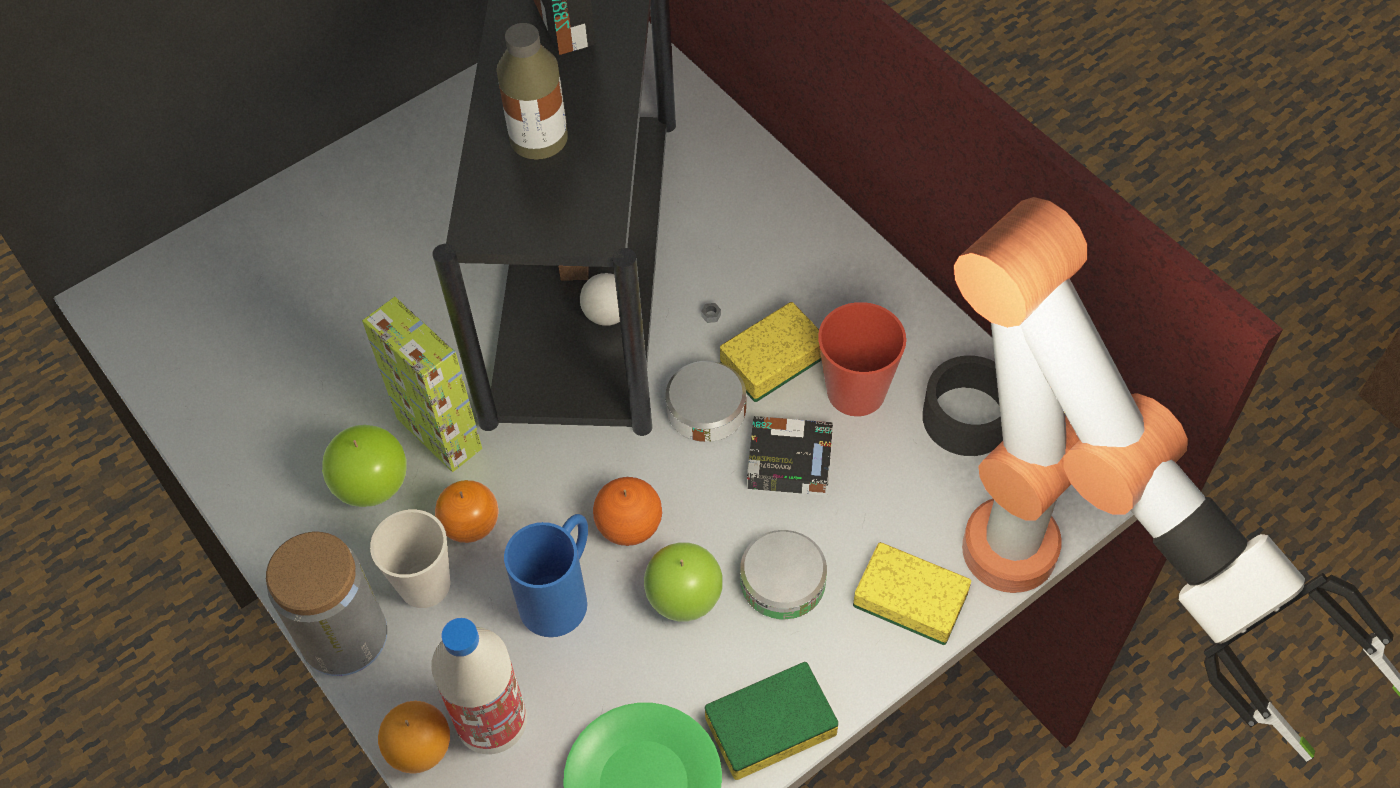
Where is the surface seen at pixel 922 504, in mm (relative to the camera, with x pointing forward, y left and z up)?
(1599, -228, -113)

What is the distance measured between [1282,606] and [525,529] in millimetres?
673

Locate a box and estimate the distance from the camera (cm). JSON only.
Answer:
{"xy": [789, 455], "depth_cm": 160.4}

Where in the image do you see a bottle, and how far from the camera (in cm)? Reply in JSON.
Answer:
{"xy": [531, 94], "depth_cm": 140.3}

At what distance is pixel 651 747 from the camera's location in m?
1.463

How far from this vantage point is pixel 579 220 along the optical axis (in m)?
1.434

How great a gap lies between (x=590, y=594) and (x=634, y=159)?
0.431 meters

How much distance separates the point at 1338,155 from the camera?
2903 mm

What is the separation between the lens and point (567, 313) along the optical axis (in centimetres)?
172.2

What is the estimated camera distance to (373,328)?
4.954 feet

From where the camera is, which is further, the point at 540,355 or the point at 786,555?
the point at 540,355

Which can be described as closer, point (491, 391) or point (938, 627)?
point (938, 627)

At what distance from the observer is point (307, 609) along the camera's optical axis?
138.8 cm

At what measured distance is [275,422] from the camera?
1.672 meters

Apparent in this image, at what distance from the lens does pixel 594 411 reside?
1.652 meters

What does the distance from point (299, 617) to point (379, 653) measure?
0.444 feet

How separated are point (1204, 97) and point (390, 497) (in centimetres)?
201.2

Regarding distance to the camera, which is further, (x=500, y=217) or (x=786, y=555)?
(x=786, y=555)

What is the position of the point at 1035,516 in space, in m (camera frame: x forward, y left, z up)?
(1.400, -0.301, -0.110)
